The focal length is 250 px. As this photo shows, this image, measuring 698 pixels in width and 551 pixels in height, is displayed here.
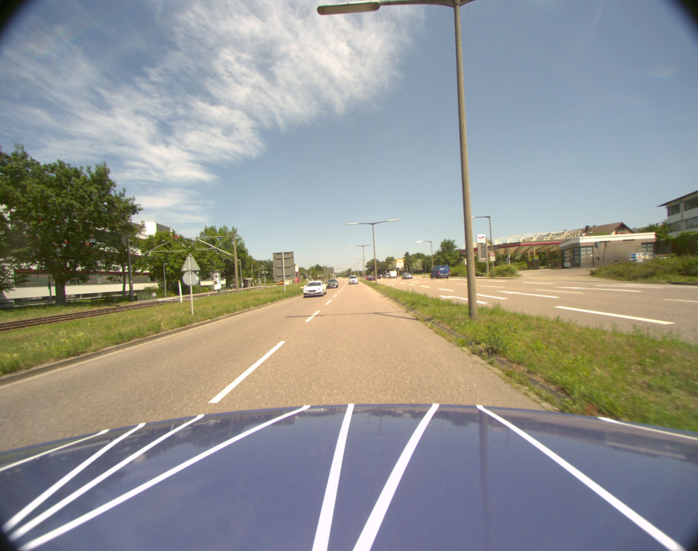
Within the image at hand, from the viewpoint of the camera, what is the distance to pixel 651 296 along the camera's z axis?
1053 cm

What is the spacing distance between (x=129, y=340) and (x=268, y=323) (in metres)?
4.17

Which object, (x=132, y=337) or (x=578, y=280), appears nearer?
(x=132, y=337)

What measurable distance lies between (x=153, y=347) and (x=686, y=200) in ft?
297

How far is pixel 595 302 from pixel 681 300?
2419mm

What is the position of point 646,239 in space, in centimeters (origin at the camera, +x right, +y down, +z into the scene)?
(4234, -504, 3512)

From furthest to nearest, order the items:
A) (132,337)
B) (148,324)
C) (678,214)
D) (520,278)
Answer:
(678,214), (520,278), (148,324), (132,337)

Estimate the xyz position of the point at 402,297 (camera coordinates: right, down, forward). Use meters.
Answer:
(3.37, 1.41, 15.67)

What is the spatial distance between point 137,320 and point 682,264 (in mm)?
30535

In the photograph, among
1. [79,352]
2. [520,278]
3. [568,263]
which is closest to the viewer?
[79,352]

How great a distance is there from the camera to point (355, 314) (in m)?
11.1

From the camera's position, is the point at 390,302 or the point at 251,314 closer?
the point at 251,314

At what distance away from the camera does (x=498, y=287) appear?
20.0m

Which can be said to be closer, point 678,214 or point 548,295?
point 548,295

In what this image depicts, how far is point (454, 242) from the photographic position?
63851 millimetres

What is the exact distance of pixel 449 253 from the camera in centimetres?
6310

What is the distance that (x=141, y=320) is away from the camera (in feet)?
35.4

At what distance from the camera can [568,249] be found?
133 feet

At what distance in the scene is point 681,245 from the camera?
121 ft

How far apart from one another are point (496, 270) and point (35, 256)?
165 ft

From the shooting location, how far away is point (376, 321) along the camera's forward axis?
9.19 m

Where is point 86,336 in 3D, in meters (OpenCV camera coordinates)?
(-8.13, 1.89, 7.83)

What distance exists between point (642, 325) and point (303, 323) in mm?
9934
